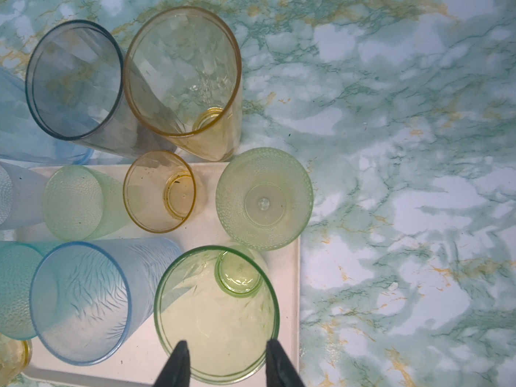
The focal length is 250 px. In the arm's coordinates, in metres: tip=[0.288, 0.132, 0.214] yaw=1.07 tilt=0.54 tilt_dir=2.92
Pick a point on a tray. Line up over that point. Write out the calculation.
Tray: pixel (127, 374)
Where the gripper would land: (251, 266)
Offset right in the picture ≈ -0.164 m
Offset up in the picture ≈ -0.134 m
Picture right, in the arm's axes = (cos(yaw), sin(yaw)) = (cos(1.07), sin(1.07)) = (0.480, 0.877)
Picture up, in the arm's axes = (-sin(yaw), cos(yaw)) = (-0.877, 0.480)
Move = offset right × picture right + offset up × picture up = -0.164 × (0.480, 0.877) + (-0.134) × (-0.877, 0.480) = (0.039, -0.208) m
Target = tip + move = (0.288, 0.132) + (0.039, -0.208) = (0.327, -0.076) m
Length of the move = √(0.039² + (-0.208)²) = 0.212 m
Lined up before the move (within 0.02 m)? 0.212 ≥ 0.02, so no
